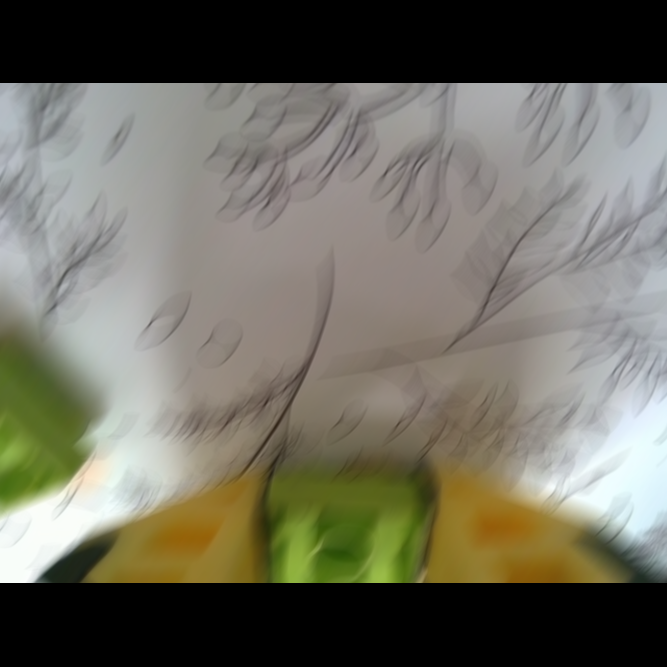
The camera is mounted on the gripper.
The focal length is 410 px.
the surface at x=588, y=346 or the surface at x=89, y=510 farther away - The surface at x=89, y=510.
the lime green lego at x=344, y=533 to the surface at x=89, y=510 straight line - 6.5 cm.
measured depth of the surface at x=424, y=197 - 6.6 cm.
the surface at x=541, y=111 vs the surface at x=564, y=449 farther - The surface at x=564, y=449.
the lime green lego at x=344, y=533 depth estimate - 8.1 cm.
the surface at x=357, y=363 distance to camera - 7.9 cm.
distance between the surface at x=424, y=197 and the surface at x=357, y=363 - 3.3 cm.
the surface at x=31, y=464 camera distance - 8.1 cm.
